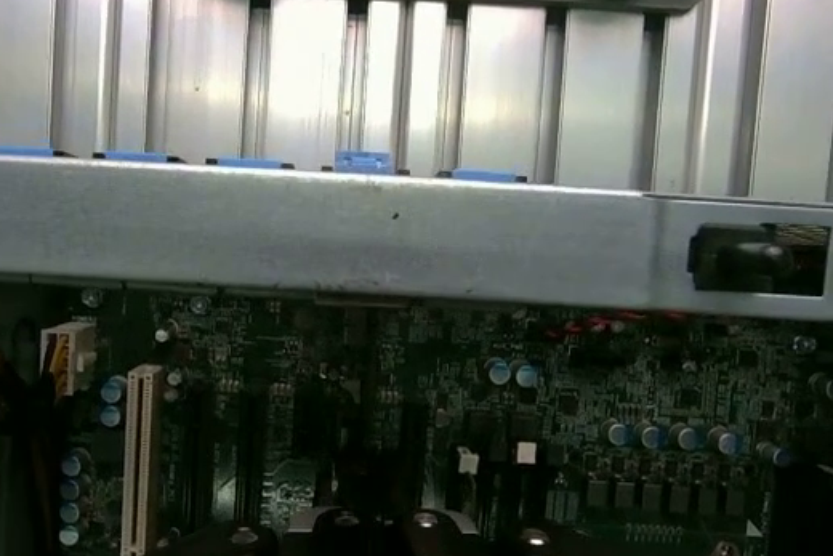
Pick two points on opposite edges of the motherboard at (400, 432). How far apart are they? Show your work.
Physical span ≈ 27.7 cm
Endpoints: (71, 432), (792, 434)
Span in pixels = √((792 − 71)² + (434 − 432)²) = 721 px
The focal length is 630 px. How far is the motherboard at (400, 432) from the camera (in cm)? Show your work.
Depth = focal length × physical span ÷ span in pixels = 630 × 27.7 ÷ 721 = 24.2 cm
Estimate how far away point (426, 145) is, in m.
0.256
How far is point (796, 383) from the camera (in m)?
0.237
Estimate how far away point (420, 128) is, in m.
0.256
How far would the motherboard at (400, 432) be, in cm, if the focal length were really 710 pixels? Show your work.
Depth = focal length × physical span ÷ span in pixels = 710 × 27.7 ÷ 721 = 27.3 cm
